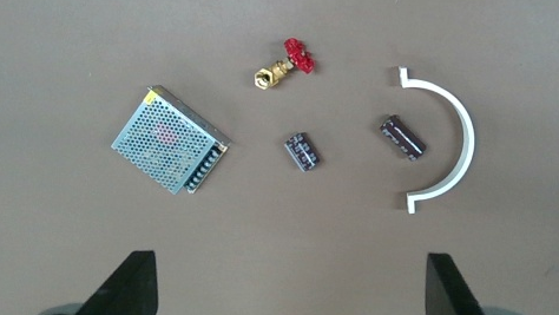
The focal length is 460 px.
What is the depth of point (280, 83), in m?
0.627
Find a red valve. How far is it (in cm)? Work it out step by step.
Position in the image: (298, 56)
Opposite edges: (288, 39), (309, 72)
Size in pixels = √((309 − 288)² + (72 − 39)²) = 39 px
Real size ≈ 4.9 cm
Distance from the camera = focal length × real size / size in pixels = 460 × 4.9 / 39 = 57.8 cm
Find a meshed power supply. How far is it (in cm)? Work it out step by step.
Position in the image: (165, 140)
Opposite edges: (133, 114), (208, 171)
Size in pixels = √((208 − 133)² + (171 − 114)²) = 94 px
Real size ≈ 12.6 cm
Distance from the camera = focal length × real size / size in pixels = 460 × 12.6 / 94 = 61.7 cm
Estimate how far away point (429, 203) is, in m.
0.640
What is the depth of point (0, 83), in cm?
64.7
